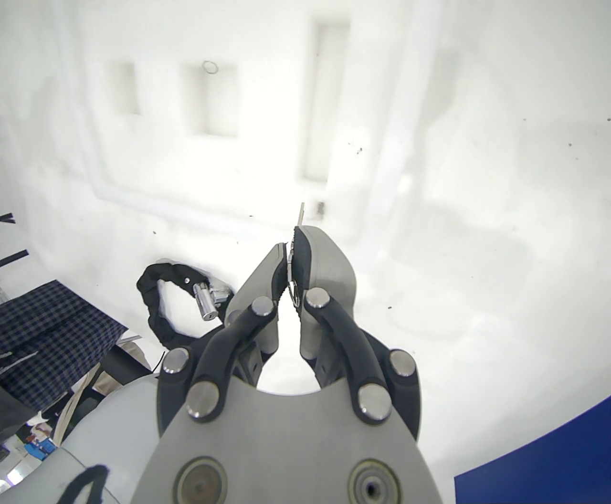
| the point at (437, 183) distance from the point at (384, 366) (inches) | 6 |
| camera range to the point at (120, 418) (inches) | 17 |
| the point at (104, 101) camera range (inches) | 8 |
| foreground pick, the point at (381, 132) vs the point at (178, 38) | point at (381, 132) |
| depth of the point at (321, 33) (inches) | 5 |
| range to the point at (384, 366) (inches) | 3 |
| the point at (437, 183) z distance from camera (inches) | 6 |
